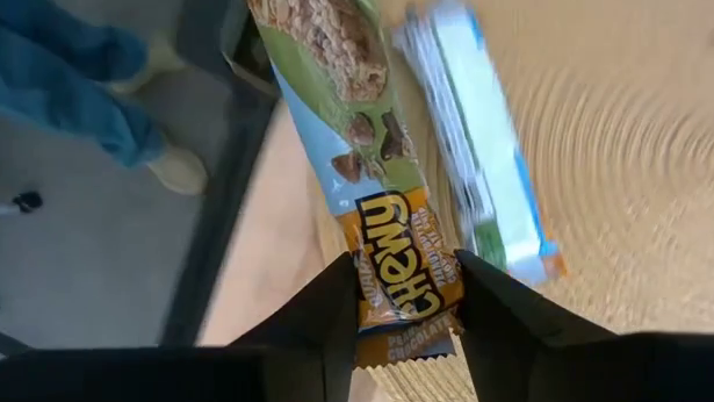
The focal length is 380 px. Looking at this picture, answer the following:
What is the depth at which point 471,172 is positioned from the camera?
0.145m

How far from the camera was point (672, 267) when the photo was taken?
0.527 ft

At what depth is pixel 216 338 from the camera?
7.64 inches

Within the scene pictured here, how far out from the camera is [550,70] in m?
0.170

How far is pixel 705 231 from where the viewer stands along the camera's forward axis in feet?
0.521

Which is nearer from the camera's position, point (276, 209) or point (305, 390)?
point (305, 390)

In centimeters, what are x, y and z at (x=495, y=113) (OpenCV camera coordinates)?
(5.3, -3.4, 14.3)

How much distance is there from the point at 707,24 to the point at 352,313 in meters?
0.201

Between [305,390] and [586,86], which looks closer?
[305,390]

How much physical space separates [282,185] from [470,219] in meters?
0.094

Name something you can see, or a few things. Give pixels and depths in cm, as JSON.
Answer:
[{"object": "Chewy bar", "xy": [365, 153], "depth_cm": 9.0}]

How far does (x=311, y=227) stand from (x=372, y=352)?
10.4cm

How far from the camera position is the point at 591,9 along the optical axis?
6.60 inches

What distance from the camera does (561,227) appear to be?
16.9 centimetres

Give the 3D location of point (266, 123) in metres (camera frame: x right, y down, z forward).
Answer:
(-0.046, -0.039, 0.191)

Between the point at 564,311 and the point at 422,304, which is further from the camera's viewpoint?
the point at 422,304

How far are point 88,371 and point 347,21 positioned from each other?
0.084 metres

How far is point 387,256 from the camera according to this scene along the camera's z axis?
8.9 cm
